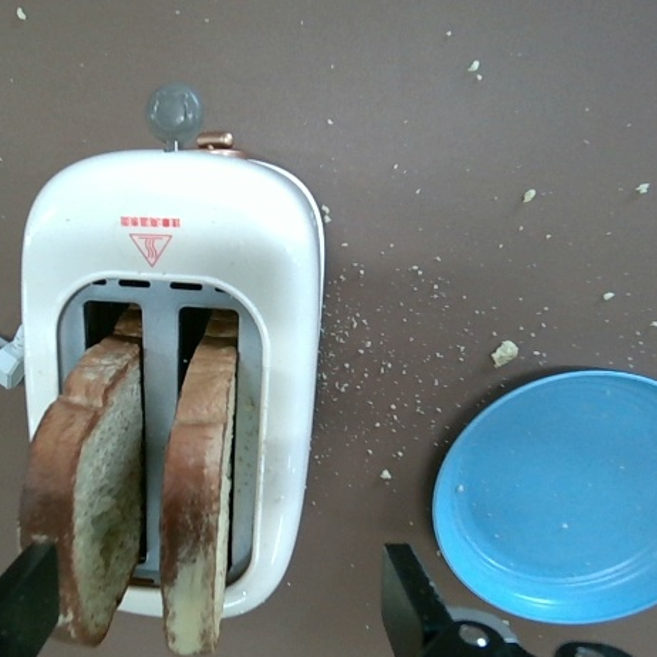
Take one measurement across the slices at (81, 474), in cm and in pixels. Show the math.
Actual size: about 10.7 cm
Opposite edges: (81, 356), (81, 643)
Size in pixels = 643 - 356 = 287 px
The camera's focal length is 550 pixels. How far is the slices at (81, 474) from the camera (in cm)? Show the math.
Distance = focal length * actual size / size in pixels = 550 * 10.7 / 287 = 20.5 cm
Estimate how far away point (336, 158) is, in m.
0.36
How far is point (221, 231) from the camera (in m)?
0.22
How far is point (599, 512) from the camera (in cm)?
40.0
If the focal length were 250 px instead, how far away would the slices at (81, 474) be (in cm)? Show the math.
Distance = focal length * actual size / size in pixels = 250 * 10.7 / 287 = 9.3 cm
